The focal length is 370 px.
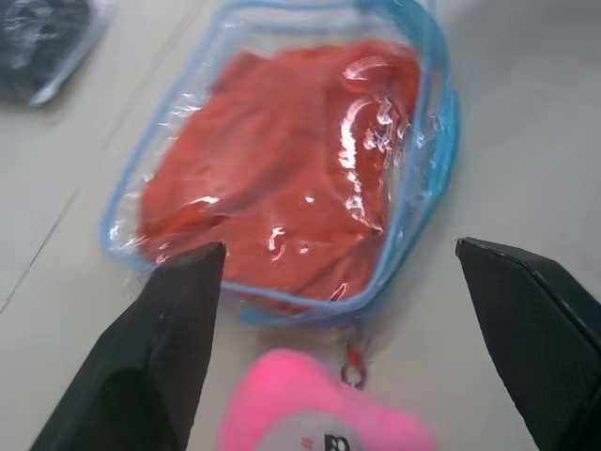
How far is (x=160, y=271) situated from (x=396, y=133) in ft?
0.658

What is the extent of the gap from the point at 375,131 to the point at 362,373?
0.150 meters

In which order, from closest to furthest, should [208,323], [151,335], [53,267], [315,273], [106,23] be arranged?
[151,335], [208,323], [315,273], [53,267], [106,23]

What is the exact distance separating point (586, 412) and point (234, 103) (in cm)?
28.0

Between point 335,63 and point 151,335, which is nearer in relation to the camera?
point 151,335

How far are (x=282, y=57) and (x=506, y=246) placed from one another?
266 mm

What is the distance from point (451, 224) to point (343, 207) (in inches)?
2.54

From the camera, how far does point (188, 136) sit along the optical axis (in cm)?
28.7

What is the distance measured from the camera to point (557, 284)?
6.7 cm

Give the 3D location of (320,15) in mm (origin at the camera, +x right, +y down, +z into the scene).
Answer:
(18, -193, 335)

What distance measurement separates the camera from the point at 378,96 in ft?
0.832

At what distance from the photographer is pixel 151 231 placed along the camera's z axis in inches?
10.31

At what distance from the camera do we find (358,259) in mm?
212

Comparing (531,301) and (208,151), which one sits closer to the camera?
(531,301)

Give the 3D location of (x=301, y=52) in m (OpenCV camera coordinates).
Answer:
(0.001, -0.140, 0.294)

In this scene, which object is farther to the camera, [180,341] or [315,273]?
[315,273]

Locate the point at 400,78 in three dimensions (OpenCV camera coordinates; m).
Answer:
(0.069, -0.103, 0.255)

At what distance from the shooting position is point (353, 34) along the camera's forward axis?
31.3 centimetres

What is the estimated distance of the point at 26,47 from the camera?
0.405 m

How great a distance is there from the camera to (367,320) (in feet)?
0.696

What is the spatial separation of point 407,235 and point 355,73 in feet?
0.414

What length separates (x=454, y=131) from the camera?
0.775 feet

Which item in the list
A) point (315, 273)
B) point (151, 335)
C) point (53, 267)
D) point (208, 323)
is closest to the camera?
point (151, 335)
